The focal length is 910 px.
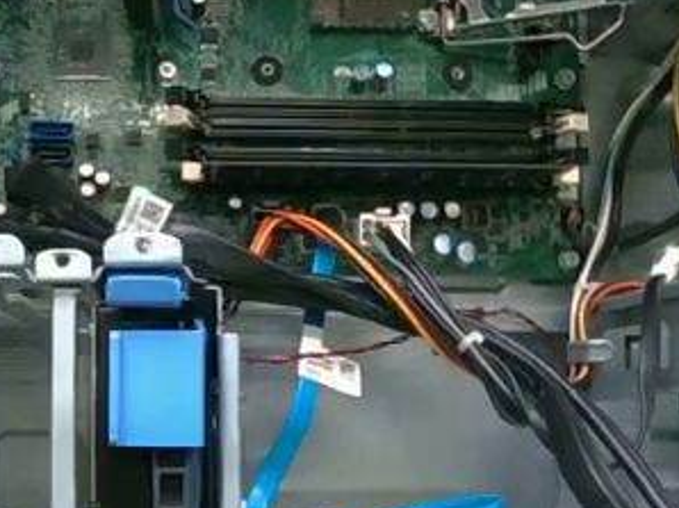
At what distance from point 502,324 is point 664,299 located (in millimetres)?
76

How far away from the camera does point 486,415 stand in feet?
1.227

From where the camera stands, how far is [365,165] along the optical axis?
1.080 ft

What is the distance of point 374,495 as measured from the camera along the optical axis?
36.0 cm

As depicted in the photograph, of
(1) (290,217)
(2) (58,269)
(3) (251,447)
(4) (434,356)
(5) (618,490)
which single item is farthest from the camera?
(4) (434,356)

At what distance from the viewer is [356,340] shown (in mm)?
320

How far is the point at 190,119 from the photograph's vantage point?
0.334 meters

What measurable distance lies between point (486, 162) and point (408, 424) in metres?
0.107

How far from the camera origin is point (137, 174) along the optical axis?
345 mm

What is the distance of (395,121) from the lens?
1.179 ft

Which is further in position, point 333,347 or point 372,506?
point 372,506

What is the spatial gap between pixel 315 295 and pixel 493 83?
0.134 meters

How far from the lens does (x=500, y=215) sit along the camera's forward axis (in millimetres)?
367

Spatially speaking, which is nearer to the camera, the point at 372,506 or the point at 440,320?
the point at 440,320

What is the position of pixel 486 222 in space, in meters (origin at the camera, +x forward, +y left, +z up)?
(0.359, -0.055, 0.011)

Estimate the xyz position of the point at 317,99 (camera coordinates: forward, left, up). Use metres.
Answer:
(0.356, 0.009, 0.058)

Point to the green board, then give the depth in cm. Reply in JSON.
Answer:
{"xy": [297, 14], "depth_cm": 36.6}
